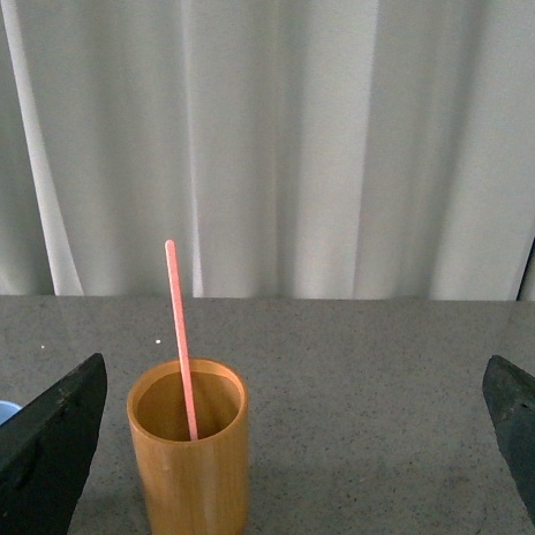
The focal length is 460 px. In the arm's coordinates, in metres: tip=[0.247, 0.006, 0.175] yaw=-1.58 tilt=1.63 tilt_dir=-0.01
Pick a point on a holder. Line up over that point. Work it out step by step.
Holder: at (188, 459)
Spot straight below the gripper: below the image
Error right in the image ≈ -0.050 m
Error up in the image ≈ 0.118 m
Image right, in the arm's axes = (cos(yaw), sin(yaw)) = (cos(-1.58), sin(-1.58)) = (-0.009, -1.000)
Image up, in the arm's axes = (-sin(yaw), cos(yaw)) = (1.000, -0.009)
Move = error right × image right + error up × image up = -0.050 × (-0.009, -1.000) + 0.118 × (1.000, -0.009) = (0.118, 0.049) m
New position = tip + move = (0.247, 0.006) + (0.118, 0.049) = (0.365, 0.055) m
Distance to move = √(0.118² + 0.049²) = 0.128 m
Lined up to begin with (within 0.02 m)? 0.128 ≥ 0.02, so no
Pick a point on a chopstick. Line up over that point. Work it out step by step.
Chopstick: at (181, 333)
Spot straight below the gripper: below the image
Error right in the image ≈ -0.061 m
Error up in the image ≈ 0.194 m
Image right, in the arm's axes = (cos(yaw), sin(yaw)) = (cos(-1.58), sin(-1.58)) = (-0.009, -1.000)
Image up, in the arm's axes = (-sin(yaw), cos(yaw)) = (1.000, -0.009)
Move = error right × image right + error up × image up = -0.061 × (-0.009, -1.000) + 0.194 × (1.000, -0.009) = (0.195, 0.059) m
New position = tip + move = (0.247, 0.006) + (0.195, 0.059) = (0.442, 0.065) m
Distance to move = √(0.195² + 0.059²) = 0.204 m
Lined up to begin with (within 0.02 m)? 0.204 ≥ 0.02, so no
